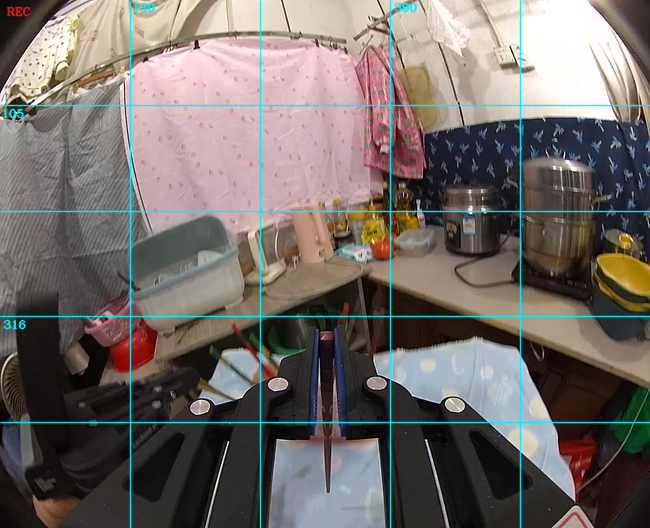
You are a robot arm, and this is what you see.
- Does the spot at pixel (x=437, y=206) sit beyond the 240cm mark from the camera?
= no
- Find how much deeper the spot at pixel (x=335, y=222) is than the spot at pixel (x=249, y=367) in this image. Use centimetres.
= 66.9
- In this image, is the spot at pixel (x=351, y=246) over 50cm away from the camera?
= yes
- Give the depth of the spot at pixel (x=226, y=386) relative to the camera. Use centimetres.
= 52.6
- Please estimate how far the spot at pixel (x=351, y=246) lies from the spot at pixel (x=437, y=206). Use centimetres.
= 56.5
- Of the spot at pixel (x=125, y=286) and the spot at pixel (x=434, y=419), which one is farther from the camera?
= spot at pixel (x=125, y=286)
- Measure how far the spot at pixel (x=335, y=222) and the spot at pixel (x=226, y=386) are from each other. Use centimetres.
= 92.4
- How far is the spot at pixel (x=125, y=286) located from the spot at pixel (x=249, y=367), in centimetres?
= 70.2
